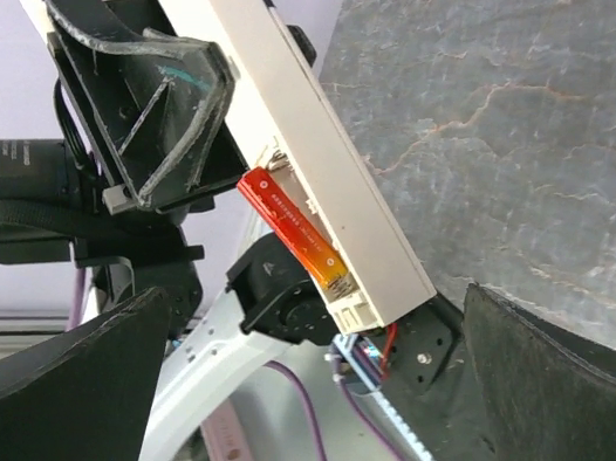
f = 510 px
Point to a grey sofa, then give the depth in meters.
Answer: I don't see the grey sofa anywhere in the frame.
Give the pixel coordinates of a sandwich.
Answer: There isn't a sandwich in this view.
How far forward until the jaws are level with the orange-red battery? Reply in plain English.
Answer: It's 0.019m.
